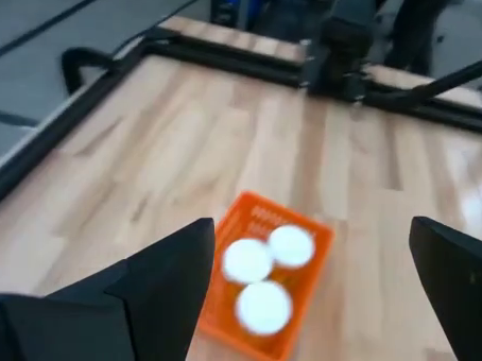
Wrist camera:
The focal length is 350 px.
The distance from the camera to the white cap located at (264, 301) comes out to 0.29m.
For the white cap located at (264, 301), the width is 0.05m.
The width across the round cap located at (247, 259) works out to 0.05m.
